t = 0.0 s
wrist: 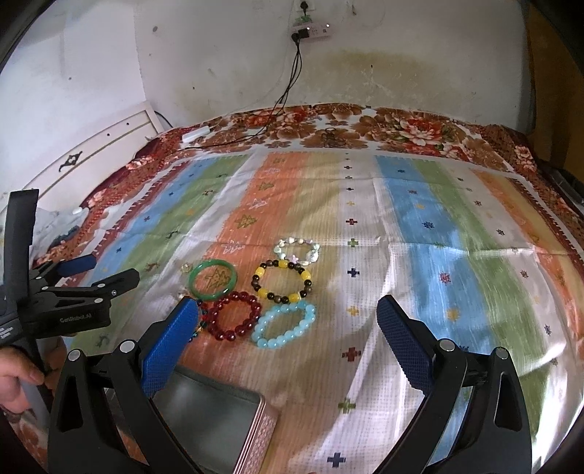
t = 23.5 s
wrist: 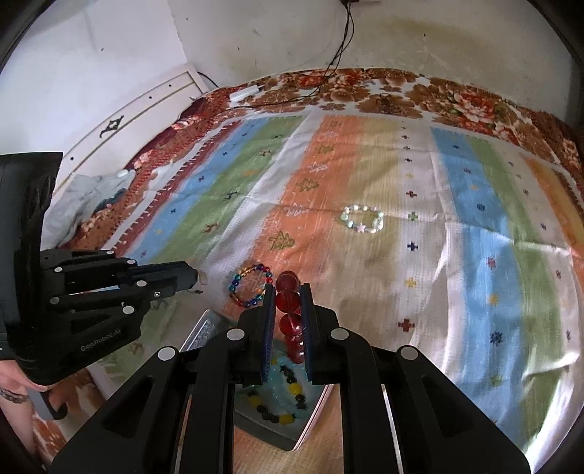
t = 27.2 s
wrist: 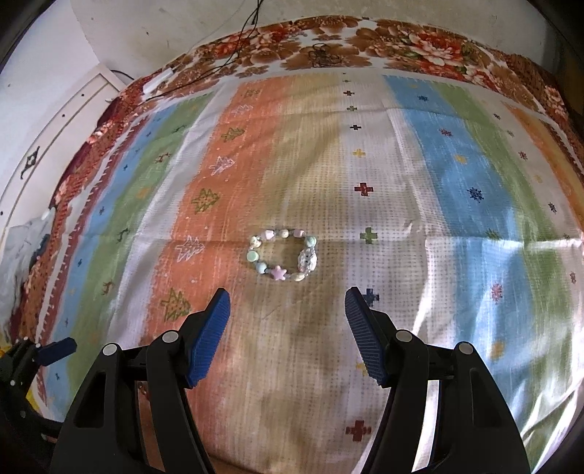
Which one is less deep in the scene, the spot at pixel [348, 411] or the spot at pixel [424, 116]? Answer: the spot at pixel [348, 411]
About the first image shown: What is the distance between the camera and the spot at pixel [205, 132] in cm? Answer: around 91.8 centimeters
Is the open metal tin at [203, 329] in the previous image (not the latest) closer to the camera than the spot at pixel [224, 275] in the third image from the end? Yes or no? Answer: yes
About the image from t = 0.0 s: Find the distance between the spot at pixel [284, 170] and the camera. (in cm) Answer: around 55.9 centimeters
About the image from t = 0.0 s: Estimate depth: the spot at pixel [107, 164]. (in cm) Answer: around 74.8 centimeters
